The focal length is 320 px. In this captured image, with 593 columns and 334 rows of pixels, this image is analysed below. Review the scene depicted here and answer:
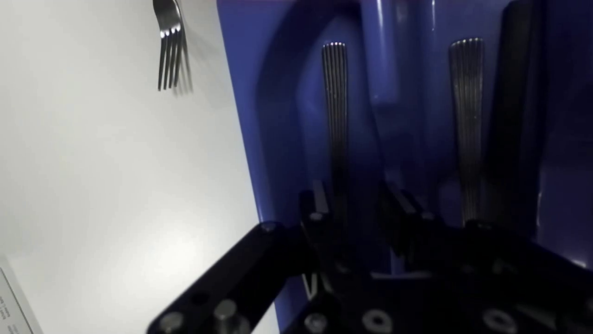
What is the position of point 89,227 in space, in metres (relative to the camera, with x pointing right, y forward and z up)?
(-0.219, 0.343, -0.065)

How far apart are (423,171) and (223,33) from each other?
4.77 inches

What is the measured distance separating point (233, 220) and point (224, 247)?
28 millimetres

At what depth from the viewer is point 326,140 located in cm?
18.8

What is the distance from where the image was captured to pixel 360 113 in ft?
0.572

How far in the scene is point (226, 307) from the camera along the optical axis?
0.277 feet

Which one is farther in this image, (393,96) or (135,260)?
(135,260)

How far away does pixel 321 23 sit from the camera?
0.524 feet

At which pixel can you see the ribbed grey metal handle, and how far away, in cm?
[337,93], 17.6 cm

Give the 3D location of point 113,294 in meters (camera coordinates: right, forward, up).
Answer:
(-0.204, 0.363, -0.147)

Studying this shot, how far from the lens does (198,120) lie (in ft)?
0.758

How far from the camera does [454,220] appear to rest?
0.555 ft

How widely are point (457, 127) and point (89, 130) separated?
0.302m

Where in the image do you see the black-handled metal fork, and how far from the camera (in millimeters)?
(170, 51), 220 millimeters

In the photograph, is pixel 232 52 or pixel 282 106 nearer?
pixel 232 52

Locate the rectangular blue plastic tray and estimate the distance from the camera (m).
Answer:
(277, 115), 0.173 m

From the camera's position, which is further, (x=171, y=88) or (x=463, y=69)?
(x=171, y=88)

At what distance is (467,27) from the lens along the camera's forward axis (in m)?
0.146

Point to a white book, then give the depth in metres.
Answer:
(14, 306), 0.503 metres

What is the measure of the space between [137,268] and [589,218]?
0.352 m

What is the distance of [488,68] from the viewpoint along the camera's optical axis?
5.77 inches
